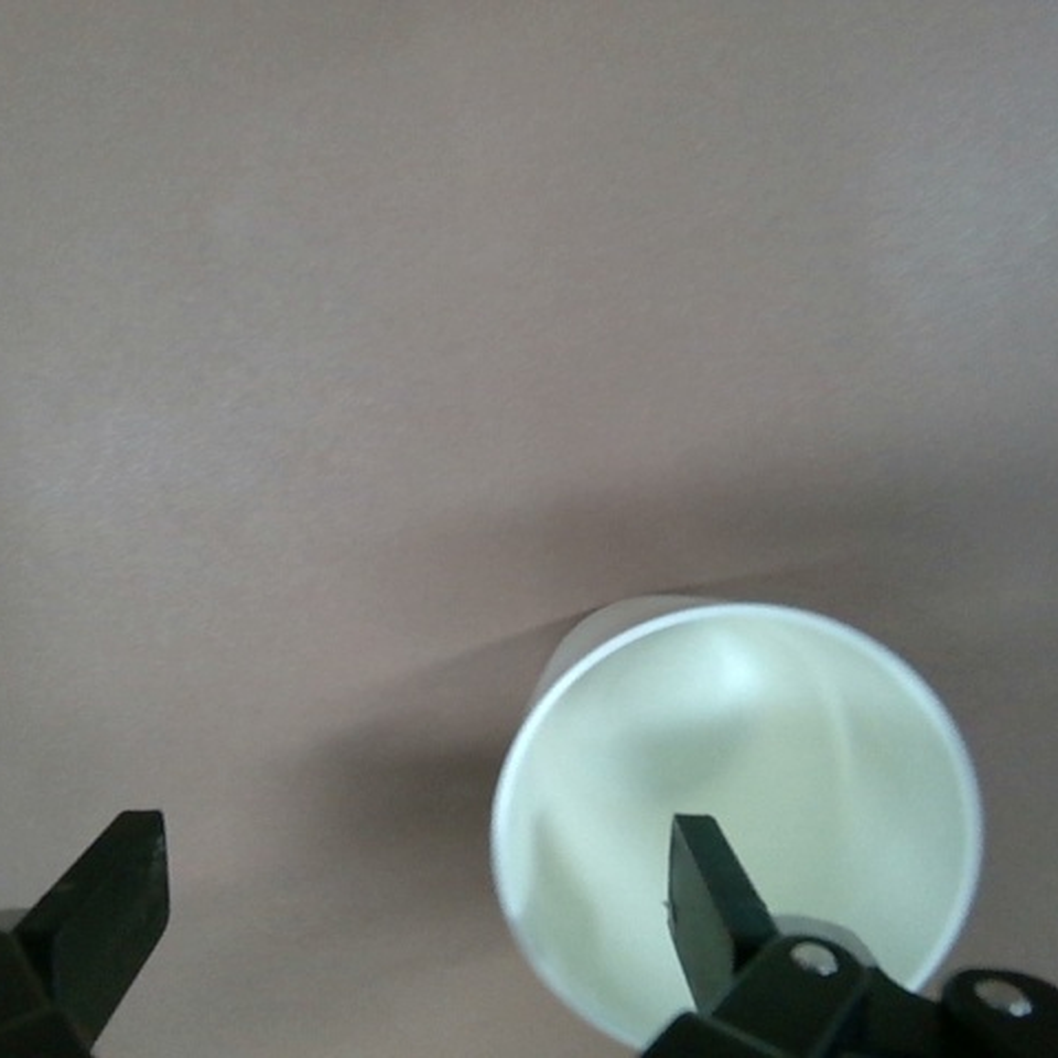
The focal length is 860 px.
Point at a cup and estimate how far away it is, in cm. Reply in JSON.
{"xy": [765, 717], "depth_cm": 21.3}
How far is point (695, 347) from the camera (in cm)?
21.2
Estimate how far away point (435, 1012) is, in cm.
22.7
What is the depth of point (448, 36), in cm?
21.0
